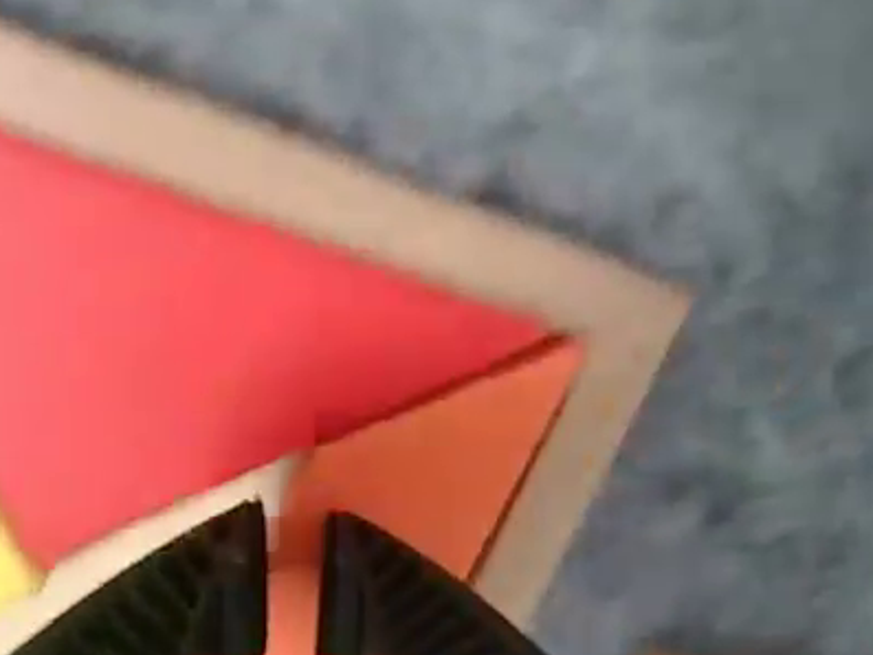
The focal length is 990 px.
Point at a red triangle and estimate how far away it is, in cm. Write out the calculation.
Location: (122, 343)
Endpoints: (11, 529), (136, 179)
Size in pixels = √((136 - 11)² + (529 - 179)²) = 372 px
Real size ≈ 5.0 cm
Depth = focal length × real size / size in pixels = 990 × 5.0 / 372 = 13.3 cm
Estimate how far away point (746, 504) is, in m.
0.138
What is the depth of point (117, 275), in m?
0.124
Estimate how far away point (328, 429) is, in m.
0.130
